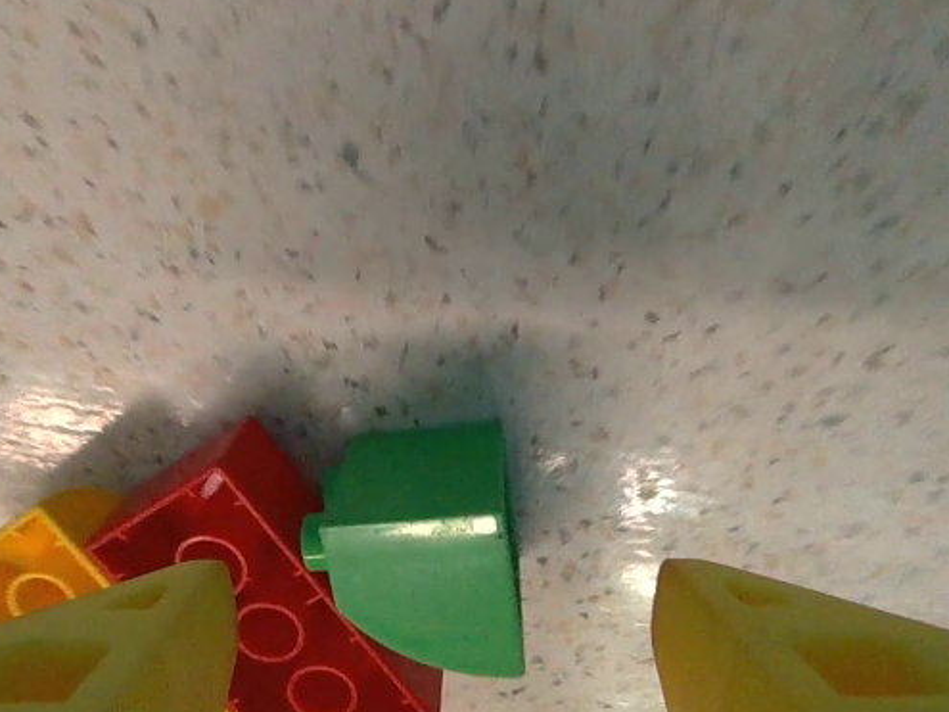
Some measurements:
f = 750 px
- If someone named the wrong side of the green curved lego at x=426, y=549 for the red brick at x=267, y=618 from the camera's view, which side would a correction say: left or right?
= left
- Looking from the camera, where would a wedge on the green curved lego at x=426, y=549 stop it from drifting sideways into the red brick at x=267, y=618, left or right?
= left
